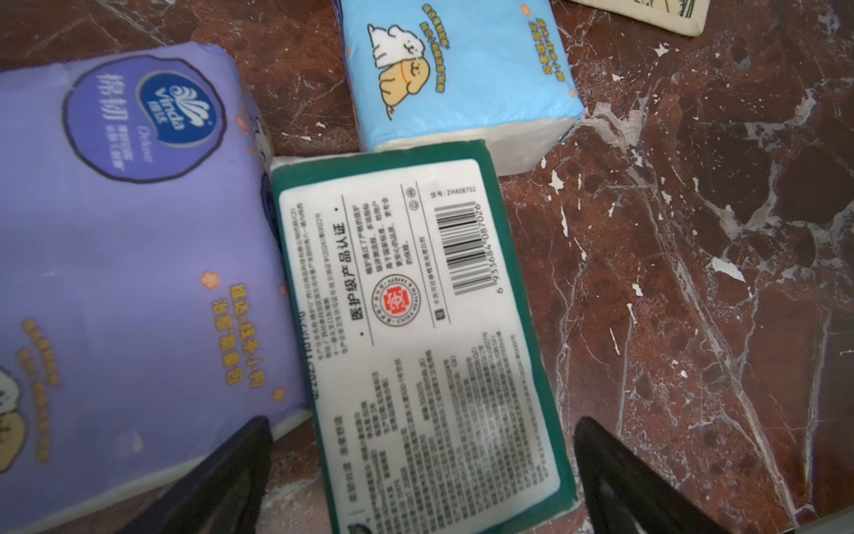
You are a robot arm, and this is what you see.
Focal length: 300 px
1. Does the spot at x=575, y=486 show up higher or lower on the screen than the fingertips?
lower
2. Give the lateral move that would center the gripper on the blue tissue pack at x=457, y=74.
right 1.3 cm
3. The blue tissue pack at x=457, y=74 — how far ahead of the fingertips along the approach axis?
8.0 cm
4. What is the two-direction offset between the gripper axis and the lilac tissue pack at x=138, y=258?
left 8.9 cm, up 4.8 cm
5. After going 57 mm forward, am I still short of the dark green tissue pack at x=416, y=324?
no
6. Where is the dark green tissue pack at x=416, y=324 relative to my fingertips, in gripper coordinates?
left 0.3 cm, up 2.4 cm, forward 2.3 cm
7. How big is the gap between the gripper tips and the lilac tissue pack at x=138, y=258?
10.3 cm
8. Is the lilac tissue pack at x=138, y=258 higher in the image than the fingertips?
yes
